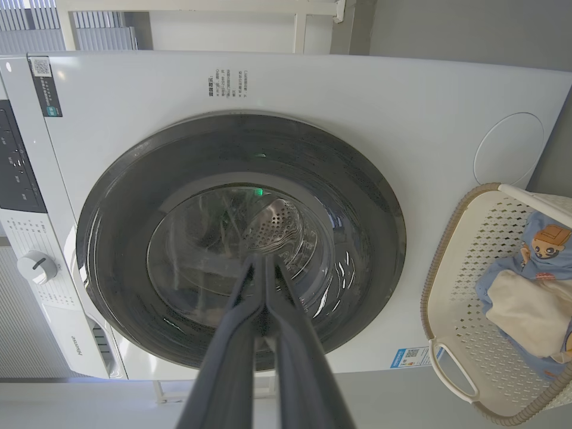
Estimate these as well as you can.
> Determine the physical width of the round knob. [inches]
2.0 inches
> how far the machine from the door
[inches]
17.2 inches
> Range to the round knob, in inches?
16.9 inches
